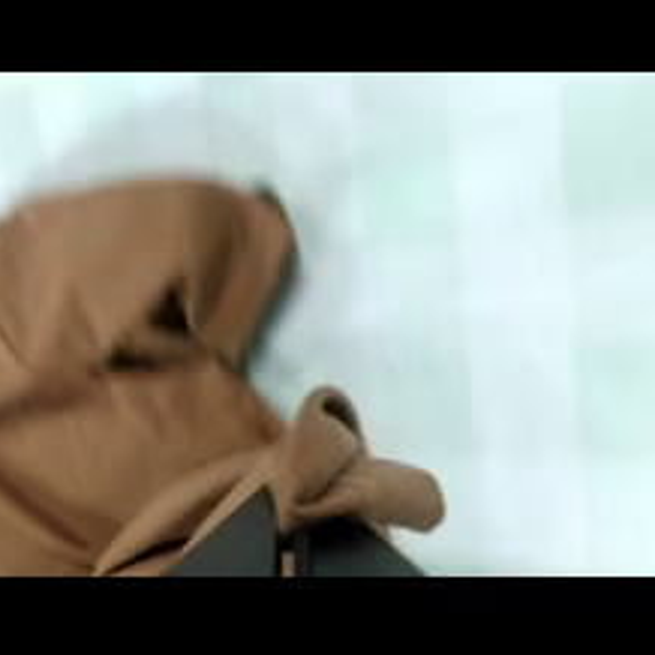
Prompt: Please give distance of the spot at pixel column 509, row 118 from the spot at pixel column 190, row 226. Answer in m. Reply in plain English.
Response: Taking depth into account, the spot at pixel column 509, row 118 and the spot at pixel column 190, row 226 are 0.14 meters apart.

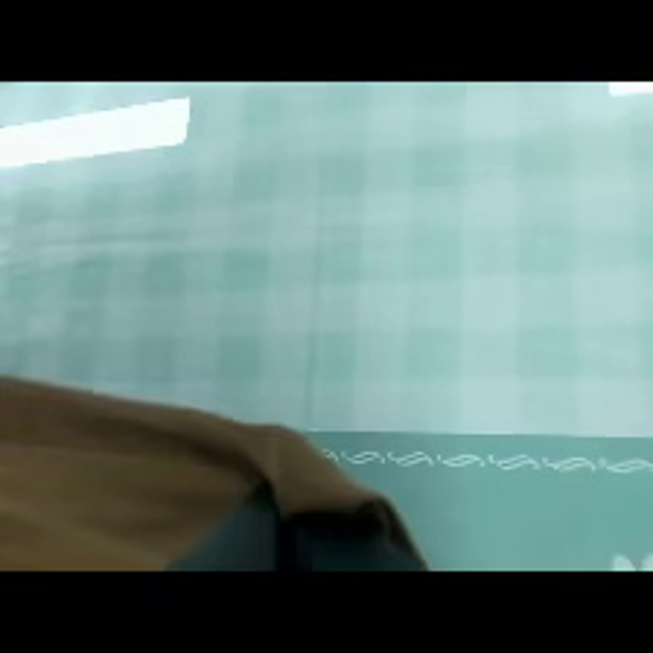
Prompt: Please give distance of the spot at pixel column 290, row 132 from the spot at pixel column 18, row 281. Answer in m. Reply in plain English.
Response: Taking depth into account, the spot at pixel column 290, row 132 and the spot at pixel column 18, row 281 are 0.29 meters apart.

